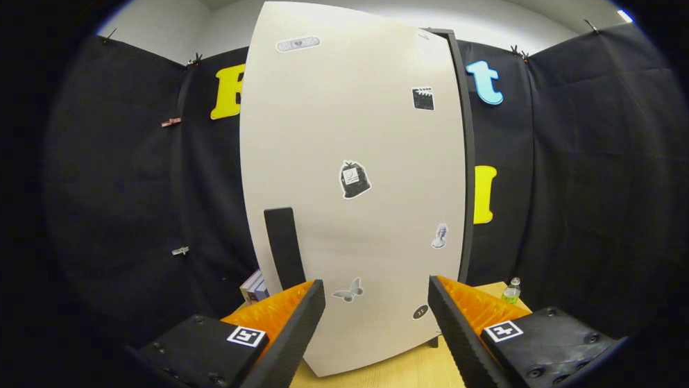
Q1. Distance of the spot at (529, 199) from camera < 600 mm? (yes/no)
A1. No

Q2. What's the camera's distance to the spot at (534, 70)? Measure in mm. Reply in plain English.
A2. The camera's distance to the spot at (534, 70) comes out to 655 mm.

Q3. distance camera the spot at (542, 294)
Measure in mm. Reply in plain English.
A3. Looking through the camera, the spot at (542, 294) is about 695 mm away.

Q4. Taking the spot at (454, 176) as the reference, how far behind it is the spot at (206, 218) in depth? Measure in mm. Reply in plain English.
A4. From the viewpoint, the spot at (206, 218) is farther than the spot at (454, 176) by approximately 503 mm.

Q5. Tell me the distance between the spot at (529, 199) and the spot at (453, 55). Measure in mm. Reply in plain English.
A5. Measured point to point, the spot at (529, 199) and the spot at (453, 55) are 969 mm apart.

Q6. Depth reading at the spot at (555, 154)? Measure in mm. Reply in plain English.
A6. Seen from the camera, the spot at (555, 154) lies at a depth of 678 mm.

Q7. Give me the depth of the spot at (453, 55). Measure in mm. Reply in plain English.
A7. From the viewpoint of this photo, the spot at (453, 55) is 321 mm away.

